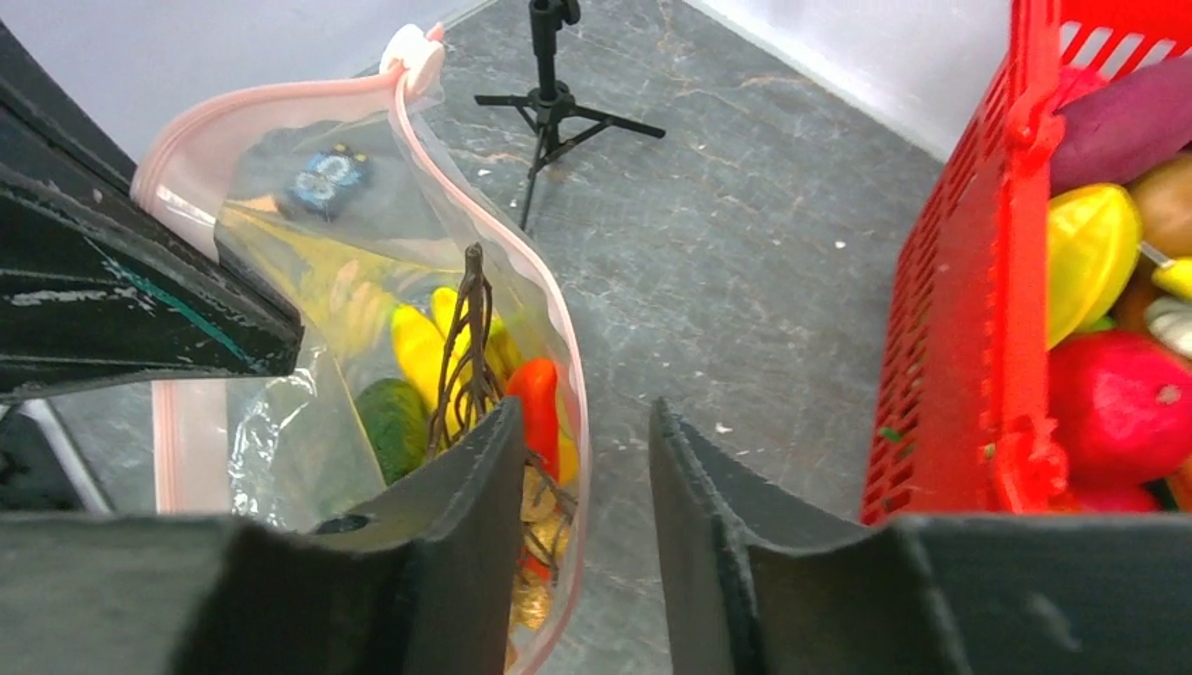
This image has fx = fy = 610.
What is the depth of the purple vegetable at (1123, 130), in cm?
29.2
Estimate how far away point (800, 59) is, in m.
0.624
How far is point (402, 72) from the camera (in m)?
0.146
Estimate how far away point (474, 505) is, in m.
0.083
